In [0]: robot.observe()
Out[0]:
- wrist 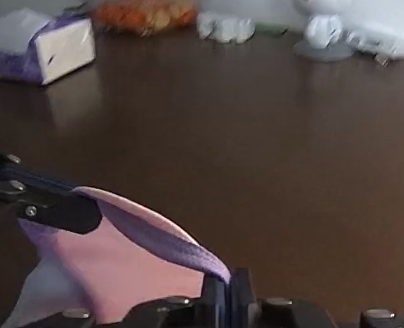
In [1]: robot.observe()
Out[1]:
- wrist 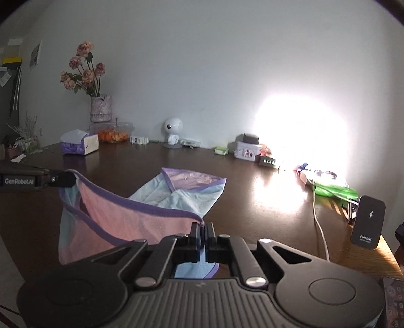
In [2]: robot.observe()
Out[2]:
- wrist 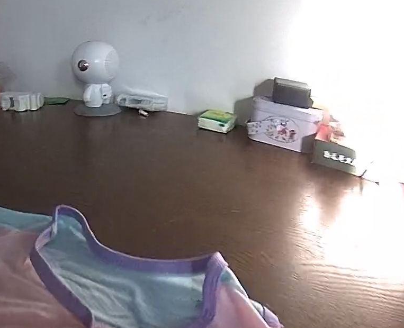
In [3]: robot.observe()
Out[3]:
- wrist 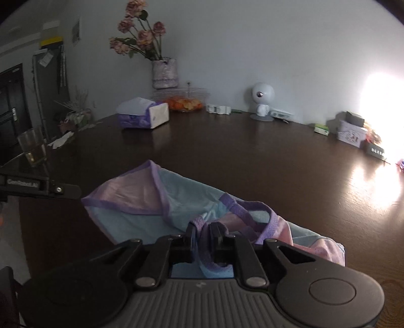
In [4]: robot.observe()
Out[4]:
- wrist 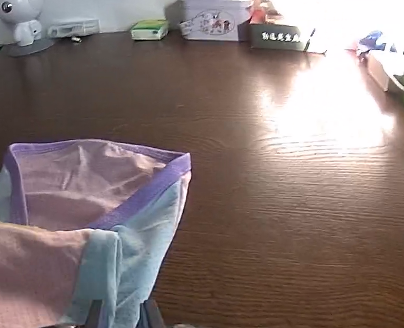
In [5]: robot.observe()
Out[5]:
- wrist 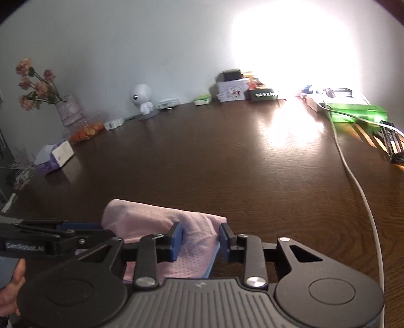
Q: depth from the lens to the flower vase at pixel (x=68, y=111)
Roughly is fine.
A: About 74 cm.
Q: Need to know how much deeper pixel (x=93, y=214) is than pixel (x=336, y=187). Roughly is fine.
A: About 8 cm.
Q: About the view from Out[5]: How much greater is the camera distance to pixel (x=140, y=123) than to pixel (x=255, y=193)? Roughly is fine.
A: About 41 cm.
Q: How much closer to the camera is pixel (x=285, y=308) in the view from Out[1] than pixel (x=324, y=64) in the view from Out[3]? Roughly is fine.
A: 40 cm.
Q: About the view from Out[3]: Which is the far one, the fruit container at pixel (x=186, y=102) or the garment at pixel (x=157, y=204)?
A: The fruit container.
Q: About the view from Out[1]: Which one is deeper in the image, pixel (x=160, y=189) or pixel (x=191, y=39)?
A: Pixel (x=191, y=39).
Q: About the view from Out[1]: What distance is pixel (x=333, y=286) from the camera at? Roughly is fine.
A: About 5 cm.
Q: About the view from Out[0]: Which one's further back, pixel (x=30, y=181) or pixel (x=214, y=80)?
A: Pixel (x=214, y=80).
